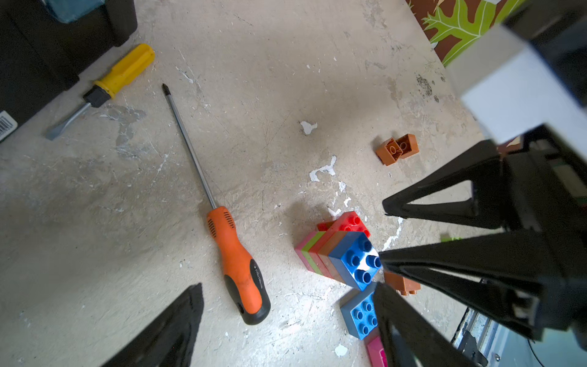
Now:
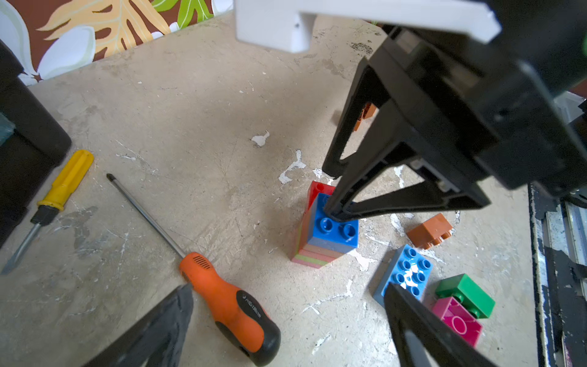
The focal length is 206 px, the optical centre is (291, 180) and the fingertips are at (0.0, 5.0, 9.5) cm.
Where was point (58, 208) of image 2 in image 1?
[111, 96]
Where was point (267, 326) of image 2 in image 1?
[265, 298]
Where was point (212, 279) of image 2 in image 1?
[233, 239]
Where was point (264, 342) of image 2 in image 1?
[260, 310]
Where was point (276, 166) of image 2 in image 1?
[311, 161]
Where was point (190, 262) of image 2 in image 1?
[220, 216]
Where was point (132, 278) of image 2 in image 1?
[161, 200]
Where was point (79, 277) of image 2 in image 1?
[115, 175]
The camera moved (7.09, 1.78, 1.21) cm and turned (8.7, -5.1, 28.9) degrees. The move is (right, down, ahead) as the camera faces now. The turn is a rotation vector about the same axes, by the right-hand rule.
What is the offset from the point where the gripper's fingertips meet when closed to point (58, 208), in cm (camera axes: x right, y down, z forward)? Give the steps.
Match in image 1: (111, 96)
Lens distortion: small
With the camera's turn undone = (111, 96) rotated by (-8.7, 5.1, -28.9) degrees = (134, 217)
Disparity in x = 134 - 58 = 76 px
Pixels from centre = 134 - 291 = -157 px
Depth = (focal length * move right - pixels from centre * move ahead) / disparity = (206 * 7.09 - (-157) * 1.21) / 76 = (1460.54 - (-189.97)) / 76 = 1650.51 / 76 = 21.7 cm
Right of the camera ~ -24.6 cm
Down from the camera ~ 2.8 cm
From the fingertips = (right, down, depth) - fingertips = (-24.6, 2.8, 21.7) - (0.0, 5.0, 9.5) = (-24.6, -2.2, 12.2) cm
Between the fingers? no
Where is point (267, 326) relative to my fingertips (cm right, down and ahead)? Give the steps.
Match in image 1: (265, 298)
Lens distortion: small
With the camera's turn undone = (265, 298) rotated by (-8.7, 5.1, -28.9) degrees = (356, 336)
Disparity in x = 356 - 267 = 89 px
Pixels from centre = 356 - 291 = 65 px
Depth = (focal length * move right - pixels from centre * move ahead) / disparity = (206 * 7.09 - 65 * 1.21) / 89 = (1460.54 - 78.65) / 89 = 1381.89 / 89 = 15.5 cm
Right of the camera ~ -1.8 cm
Down from the camera ~ 10.3 cm
From the fingertips = (right, down, depth) - fingertips = (-1.8, 10.3, 15.5) - (0.0, 5.0, 9.5) = (-1.8, 5.3, 6.0) cm
Between the fingers? no
